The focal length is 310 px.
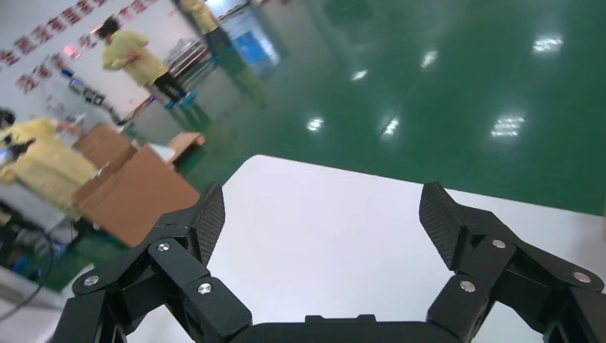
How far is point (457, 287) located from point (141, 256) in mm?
93

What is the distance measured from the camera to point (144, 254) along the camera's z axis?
101 millimetres

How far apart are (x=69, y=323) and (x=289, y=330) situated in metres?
0.053

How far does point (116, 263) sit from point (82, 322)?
0.022 meters

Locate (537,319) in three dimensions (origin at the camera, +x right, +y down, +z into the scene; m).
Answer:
(0.071, 0.044, 0.095)

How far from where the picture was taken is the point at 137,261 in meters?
0.097

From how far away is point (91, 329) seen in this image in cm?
7.3

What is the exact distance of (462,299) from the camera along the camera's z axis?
0.076m

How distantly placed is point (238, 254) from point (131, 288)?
0.625 meters

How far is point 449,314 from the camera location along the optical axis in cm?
7.2

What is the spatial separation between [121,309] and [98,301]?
13mm

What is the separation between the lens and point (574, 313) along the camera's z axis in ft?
0.262

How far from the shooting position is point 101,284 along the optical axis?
85 mm

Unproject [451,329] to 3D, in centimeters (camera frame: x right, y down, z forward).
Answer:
(3.3, 3.4, 6.9)

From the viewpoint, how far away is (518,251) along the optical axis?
0.324 ft

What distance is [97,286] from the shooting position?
0.277 ft

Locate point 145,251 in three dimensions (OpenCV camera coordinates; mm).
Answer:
(-52, 25, 101)
